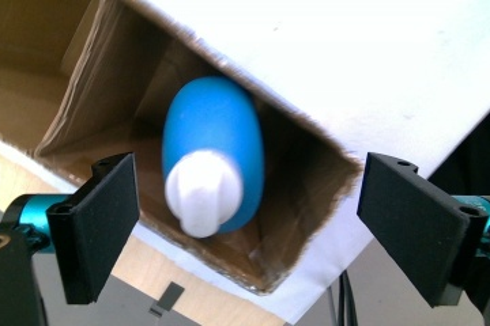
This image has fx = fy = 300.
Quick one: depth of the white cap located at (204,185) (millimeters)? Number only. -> 116
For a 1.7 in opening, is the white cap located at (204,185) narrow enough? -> Yes
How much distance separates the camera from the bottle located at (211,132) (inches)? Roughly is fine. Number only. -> 5
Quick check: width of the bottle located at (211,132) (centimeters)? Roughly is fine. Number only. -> 5
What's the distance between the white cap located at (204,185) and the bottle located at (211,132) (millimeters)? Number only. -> 33
